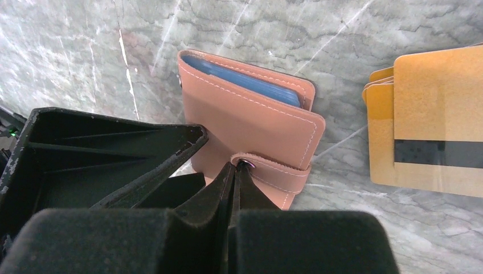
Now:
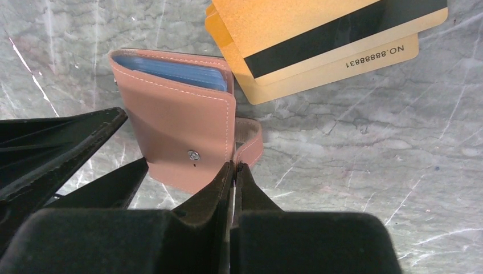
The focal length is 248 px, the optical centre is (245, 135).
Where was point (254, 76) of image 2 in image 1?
[396, 160]
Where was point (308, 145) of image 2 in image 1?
[413, 236]
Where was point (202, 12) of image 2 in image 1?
[364, 74]
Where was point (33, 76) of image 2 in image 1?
[127, 70]
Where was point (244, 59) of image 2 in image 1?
[394, 140]
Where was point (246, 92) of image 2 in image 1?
[373, 169]
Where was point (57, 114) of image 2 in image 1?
[136, 109]
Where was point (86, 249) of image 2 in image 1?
on the gripper
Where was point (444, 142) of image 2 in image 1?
out of view
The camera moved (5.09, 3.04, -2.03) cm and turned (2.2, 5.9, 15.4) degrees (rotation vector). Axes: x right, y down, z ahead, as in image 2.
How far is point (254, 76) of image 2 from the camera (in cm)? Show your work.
Same point in image 1: (396, 160)
Lens distortion: small
Without the rotation = (396, 160) rotated by (-2.2, -5.9, -15.4) degrees = (366, 132)
Parallax in x = 366 - 254 = 112 px
Pixels from centre = 366 - 245 = 121 px
Depth = (focal length · move right - pixels from centre · move ahead) / parallax = (248 · 5.09 - 121 · (-2.03)) / 112 = (1262.32 - (-245.63)) / 112 = 1507.95 / 112 = 13.5 cm
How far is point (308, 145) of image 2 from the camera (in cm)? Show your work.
Same point in image 1: (413, 236)
Lens distortion: small
Without the rotation = (413, 236) rotated by (-2.2, -5.9, -15.4) degrees = (400, 197)
Parallax in x = 400 - 308 = 92 px
Pixels from centre = 400 - 245 = 155 px
Depth = (focal length · move right - pixels from centre · move ahead) / parallax = (248 · 5.09 - 155 · (-2.03)) / 92 = (1262.32 - (-314.65)) / 92 = 1576.97 / 92 = 17.1 cm
